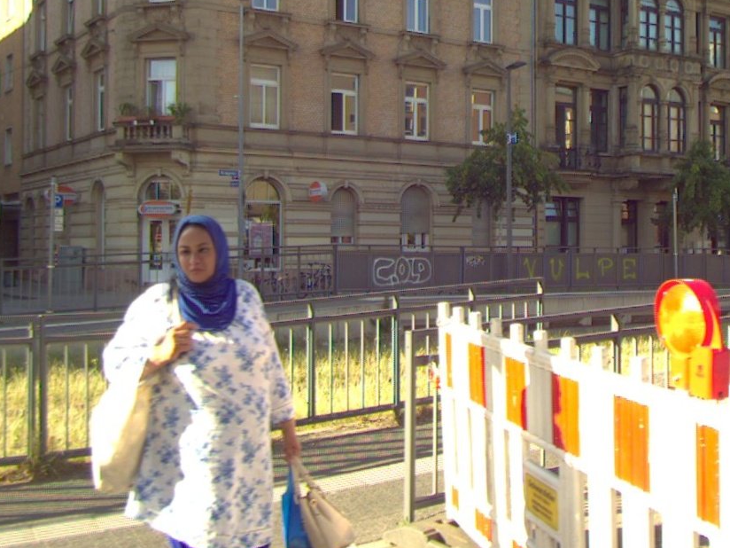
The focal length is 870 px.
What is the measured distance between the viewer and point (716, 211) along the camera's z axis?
133 feet

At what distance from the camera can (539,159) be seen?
30.3m

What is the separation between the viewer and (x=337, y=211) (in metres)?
31.3

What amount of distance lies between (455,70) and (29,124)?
59.0 feet

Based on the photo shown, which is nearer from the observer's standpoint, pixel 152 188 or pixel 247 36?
pixel 247 36

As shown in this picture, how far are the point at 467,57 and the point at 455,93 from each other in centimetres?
143

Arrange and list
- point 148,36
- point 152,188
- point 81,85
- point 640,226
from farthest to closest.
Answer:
1. point 640,226
2. point 152,188
3. point 81,85
4. point 148,36

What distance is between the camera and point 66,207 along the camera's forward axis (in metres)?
34.5

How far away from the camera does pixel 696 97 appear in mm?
38593

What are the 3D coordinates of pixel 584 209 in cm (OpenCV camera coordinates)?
(913, -257, 3572)

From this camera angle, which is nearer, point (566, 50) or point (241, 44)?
point (241, 44)

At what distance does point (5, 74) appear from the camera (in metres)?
40.7

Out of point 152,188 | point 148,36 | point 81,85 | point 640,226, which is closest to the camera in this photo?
point 148,36

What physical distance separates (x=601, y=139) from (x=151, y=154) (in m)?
18.8

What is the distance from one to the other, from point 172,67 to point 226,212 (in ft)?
15.8

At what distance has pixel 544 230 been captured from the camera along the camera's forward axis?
35.6 m

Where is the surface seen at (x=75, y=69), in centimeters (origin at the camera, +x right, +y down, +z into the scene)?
(-1061, -725, 3261)

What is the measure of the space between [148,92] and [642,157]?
20.1 meters

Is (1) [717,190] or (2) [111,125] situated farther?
(1) [717,190]

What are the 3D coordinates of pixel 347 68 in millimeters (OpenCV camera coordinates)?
(-608, -7074, 31065)

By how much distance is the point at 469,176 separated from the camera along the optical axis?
29.7m

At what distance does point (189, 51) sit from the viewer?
2844 centimetres

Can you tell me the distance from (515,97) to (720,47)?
40.6 feet
